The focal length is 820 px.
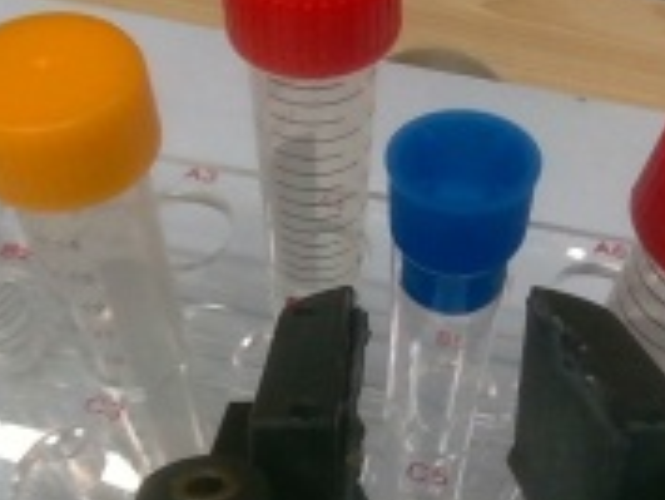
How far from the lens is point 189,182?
14.9cm

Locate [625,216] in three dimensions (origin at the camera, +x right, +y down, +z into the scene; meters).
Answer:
(0.088, -0.010, 0.243)

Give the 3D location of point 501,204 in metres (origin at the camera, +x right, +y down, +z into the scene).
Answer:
(0.015, -0.004, 0.071)

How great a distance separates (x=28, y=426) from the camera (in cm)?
11.9

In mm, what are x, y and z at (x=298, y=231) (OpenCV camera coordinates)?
(-5, -3, 125)

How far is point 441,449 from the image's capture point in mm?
100

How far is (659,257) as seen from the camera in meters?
0.080

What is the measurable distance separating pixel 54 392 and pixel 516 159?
0.268 ft

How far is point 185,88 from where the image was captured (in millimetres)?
271

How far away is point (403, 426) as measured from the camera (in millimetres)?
101

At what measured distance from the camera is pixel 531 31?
1.073 ft

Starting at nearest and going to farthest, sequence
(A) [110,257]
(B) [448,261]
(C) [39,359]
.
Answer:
(B) [448,261] < (A) [110,257] < (C) [39,359]

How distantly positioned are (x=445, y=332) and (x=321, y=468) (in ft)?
0.079

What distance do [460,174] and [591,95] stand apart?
9.90 inches

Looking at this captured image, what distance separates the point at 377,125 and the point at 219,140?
50 mm

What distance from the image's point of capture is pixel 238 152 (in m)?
0.253

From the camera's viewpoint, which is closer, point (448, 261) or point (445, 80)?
point (448, 261)

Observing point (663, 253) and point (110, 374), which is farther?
point (110, 374)

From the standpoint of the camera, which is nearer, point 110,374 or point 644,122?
point 110,374

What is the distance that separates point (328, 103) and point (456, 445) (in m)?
0.045

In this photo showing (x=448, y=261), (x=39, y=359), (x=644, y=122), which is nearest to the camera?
(x=448, y=261)

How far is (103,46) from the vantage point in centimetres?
8.9
